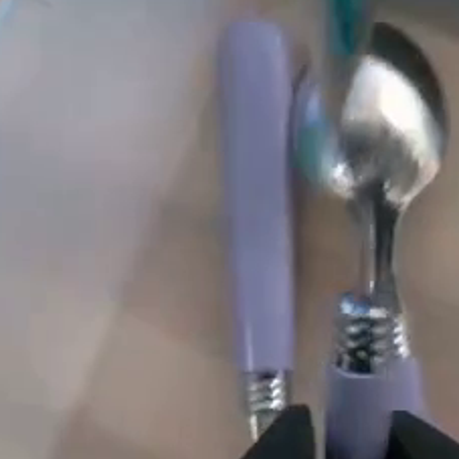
The 3D distance between the pale lavender handle at x=255, y=65 and the silver spoon at x=377, y=162 comes to 4.8 cm.
The z-distance from the camera to the silver spoon at x=377, y=162 is 13.1 cm.
The length of the pale lavender handle at x=255, y=65 is about 8.3 cm.
The pale lavender handle at x=255, y=65 has a depth from the camera of 15.8 cm.
